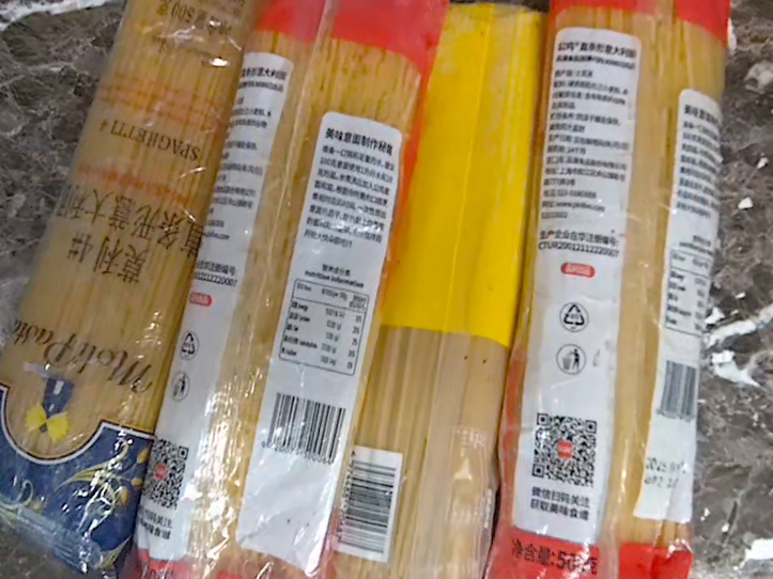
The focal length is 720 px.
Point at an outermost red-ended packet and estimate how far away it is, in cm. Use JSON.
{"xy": [589, 568], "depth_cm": 25.8}
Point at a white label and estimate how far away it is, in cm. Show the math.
Pixel: (597, 61)
Opposite edges: (556, 538), (601, 30)
Size in the image = √((601 - 556)² + (538 - 30)²) = 510 px
Real size ≈ 18.9 cm
Distance = focal length · real size / size in the image = 720 · 18.9 / 510 = 26.7 cm
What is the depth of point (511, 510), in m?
0.268
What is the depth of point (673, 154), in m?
0.288
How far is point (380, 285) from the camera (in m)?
0.280
